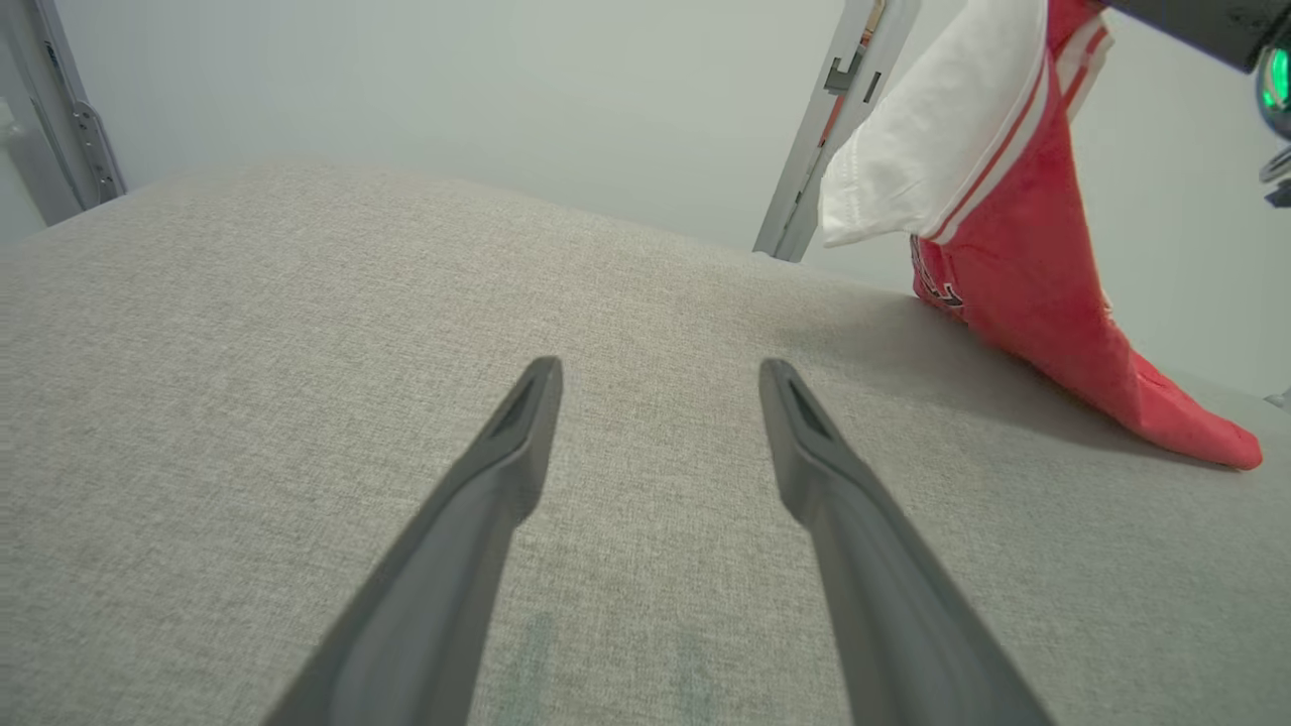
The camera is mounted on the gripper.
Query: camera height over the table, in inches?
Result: 6.6 inches
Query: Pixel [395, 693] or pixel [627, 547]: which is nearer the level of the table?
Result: pixel [627, 547]
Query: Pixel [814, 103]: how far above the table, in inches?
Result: 2.4 inches
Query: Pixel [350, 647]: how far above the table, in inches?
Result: 4.1 inches
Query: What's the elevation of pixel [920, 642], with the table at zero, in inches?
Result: 4.5 inches
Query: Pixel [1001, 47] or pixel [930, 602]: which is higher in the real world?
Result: pixel [1001, 47]
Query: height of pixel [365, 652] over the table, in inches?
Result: 4.1 inches
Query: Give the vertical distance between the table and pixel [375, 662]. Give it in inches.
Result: 4.1 inches
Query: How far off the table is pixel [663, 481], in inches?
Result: 0.0 inches
